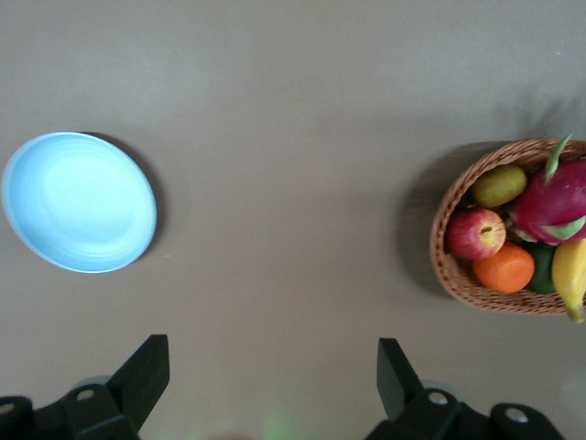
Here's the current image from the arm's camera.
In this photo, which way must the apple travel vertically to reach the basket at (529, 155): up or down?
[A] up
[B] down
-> A
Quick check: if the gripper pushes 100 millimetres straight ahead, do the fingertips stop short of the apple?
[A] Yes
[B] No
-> A
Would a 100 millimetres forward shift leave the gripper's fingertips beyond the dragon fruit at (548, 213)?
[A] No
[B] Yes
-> A
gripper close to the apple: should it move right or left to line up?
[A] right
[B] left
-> A
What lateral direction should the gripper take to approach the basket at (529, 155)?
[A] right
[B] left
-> A
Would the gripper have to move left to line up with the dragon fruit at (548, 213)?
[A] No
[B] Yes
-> A
